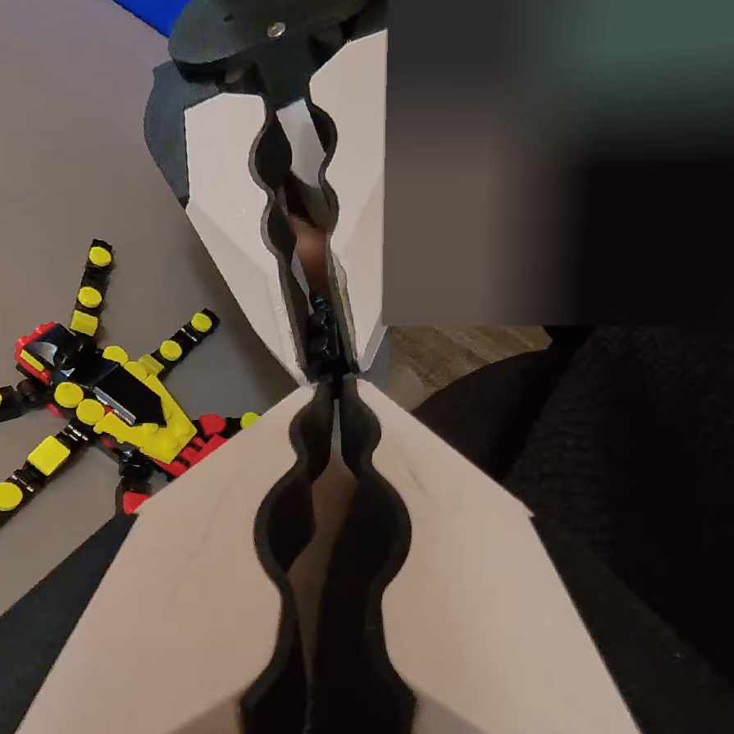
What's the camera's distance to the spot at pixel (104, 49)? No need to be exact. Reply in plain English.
About 38 centimetres from the camera.
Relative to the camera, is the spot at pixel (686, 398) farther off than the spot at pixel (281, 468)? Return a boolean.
true
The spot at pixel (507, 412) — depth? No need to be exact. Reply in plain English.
The camera is 28 centimetres from the spot at pixel (507, 412).
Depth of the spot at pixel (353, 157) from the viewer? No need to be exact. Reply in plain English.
17 centimetres, roughly.
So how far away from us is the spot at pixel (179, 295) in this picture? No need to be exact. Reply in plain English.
Estimated at 28 centimetres.
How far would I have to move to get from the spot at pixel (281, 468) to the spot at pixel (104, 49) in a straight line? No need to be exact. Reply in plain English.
35 centimetres or so.
